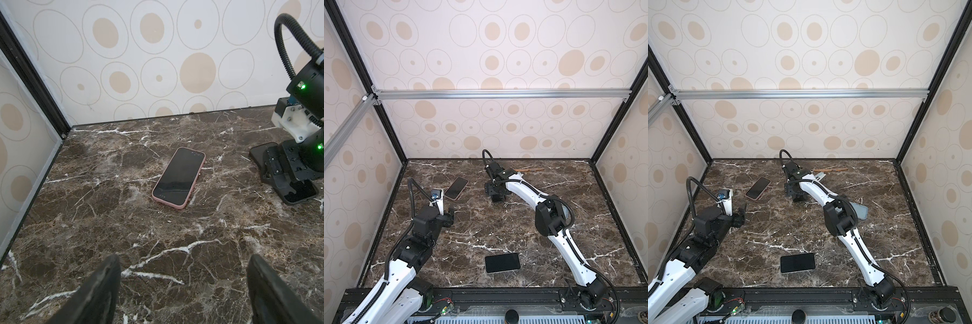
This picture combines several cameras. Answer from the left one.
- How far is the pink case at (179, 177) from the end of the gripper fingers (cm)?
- 30.1 centimetres
